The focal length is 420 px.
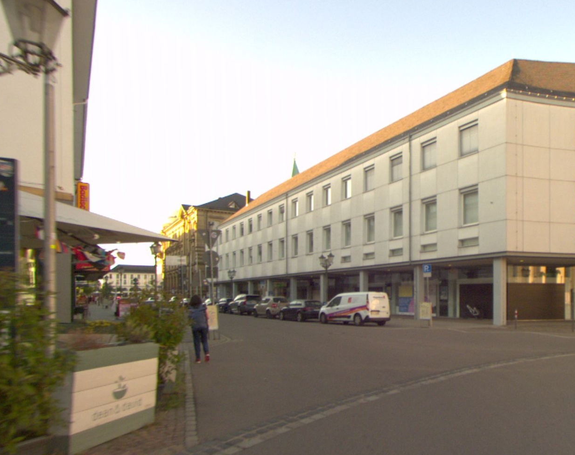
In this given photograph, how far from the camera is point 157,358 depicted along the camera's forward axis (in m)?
5.95

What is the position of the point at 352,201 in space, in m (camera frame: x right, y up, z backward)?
(5.19, 2.02, -32.89)

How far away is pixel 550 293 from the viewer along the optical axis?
21.9 m

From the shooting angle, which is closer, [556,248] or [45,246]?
[45,246]

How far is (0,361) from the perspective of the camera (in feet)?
12.7

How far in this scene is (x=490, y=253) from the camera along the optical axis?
1985 centimetres

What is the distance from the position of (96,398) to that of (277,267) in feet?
136

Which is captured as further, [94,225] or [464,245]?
[464,245]

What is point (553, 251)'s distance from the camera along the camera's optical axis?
62.8 feet

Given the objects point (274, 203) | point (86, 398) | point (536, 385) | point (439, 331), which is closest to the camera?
point (86, 398)

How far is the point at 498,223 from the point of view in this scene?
19616 millimetres

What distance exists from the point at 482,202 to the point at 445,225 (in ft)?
9.15

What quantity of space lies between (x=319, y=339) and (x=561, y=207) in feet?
46.7

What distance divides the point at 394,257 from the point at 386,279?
43.2 ft

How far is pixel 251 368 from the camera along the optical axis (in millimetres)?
10225

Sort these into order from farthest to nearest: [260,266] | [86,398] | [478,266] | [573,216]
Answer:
[260,266]
[478,266]
[573,216]
[86,398]

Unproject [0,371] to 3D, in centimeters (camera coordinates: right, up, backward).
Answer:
(-220, -118, -386)

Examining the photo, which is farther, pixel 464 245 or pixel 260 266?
pixel 260 266

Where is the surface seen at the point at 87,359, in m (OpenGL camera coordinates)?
(-1.87, -1.31, -4.54)

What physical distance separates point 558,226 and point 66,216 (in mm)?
20622

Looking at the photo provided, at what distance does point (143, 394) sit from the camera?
17.2 ft

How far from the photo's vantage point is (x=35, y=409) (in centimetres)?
373

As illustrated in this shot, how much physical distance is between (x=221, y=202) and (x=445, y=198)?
2582 inches
